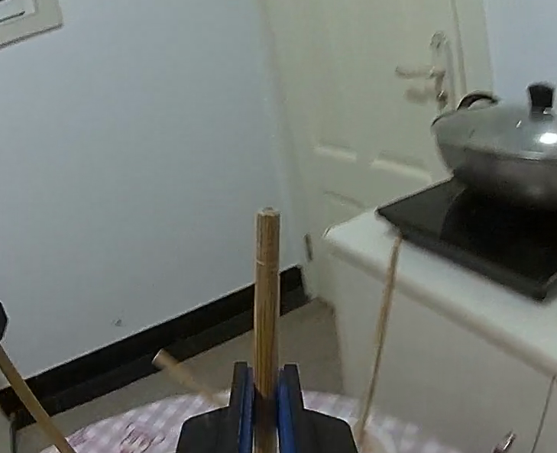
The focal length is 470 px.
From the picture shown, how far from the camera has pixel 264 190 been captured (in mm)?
1832

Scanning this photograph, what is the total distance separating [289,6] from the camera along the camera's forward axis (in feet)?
4.613

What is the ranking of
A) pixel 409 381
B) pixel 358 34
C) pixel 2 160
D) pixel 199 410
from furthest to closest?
pixel 2 160 → pixel 358 34 → pixel 409 381 → pixel 199 410

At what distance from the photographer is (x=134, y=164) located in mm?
1567

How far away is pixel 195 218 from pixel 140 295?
1.157ft

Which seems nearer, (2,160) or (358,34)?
(358,34)

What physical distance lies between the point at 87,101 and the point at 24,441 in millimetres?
1230

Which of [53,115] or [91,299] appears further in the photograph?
[91,299]

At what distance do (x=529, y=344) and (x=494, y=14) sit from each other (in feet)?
2.259

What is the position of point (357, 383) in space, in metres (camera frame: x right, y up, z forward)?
(0.133, -0.258, 0.749)

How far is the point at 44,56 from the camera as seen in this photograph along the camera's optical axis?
1.332 m

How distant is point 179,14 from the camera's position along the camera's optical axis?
148.8cm

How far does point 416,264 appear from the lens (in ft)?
1.883

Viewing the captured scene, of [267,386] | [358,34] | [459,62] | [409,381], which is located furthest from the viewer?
[358,34]

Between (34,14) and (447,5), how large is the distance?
1.223 metres

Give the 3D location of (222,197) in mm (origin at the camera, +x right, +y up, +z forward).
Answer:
(-207, 109, 1758)

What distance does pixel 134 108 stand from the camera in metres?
1.516

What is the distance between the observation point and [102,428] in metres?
0.482

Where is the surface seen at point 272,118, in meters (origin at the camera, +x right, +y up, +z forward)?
(-0.021, 0.408, 1.748)

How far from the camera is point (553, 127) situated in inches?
20.94

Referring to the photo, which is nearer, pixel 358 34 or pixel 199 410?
pixel 199 410

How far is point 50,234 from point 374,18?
4.016ft

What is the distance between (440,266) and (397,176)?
742 millimetres
